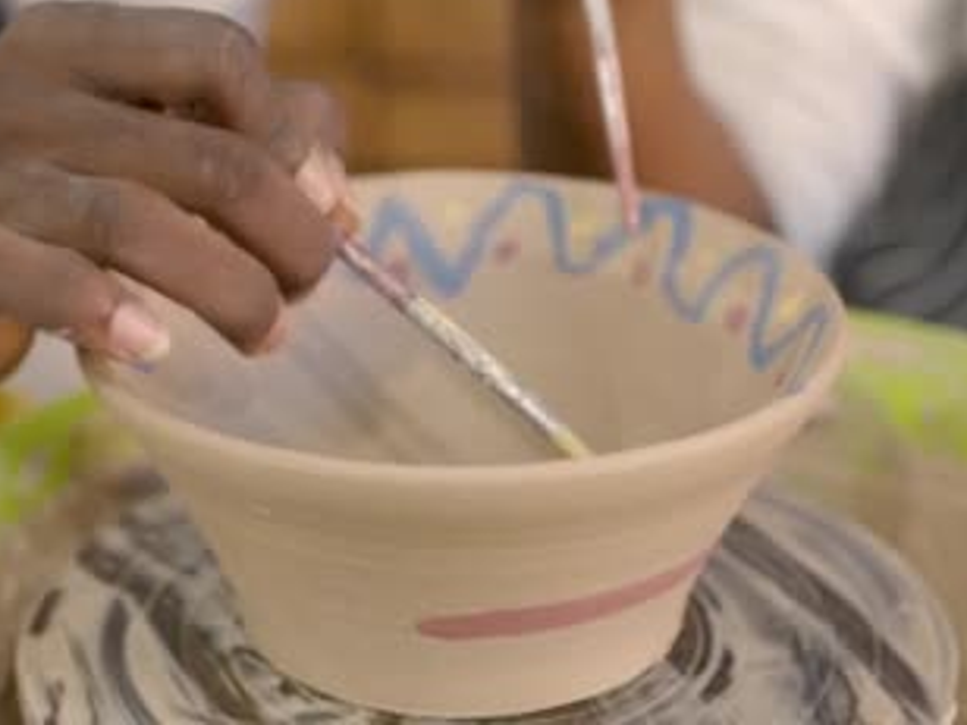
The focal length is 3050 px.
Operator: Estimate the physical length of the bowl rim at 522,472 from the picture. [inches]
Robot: ~6.6 inches.
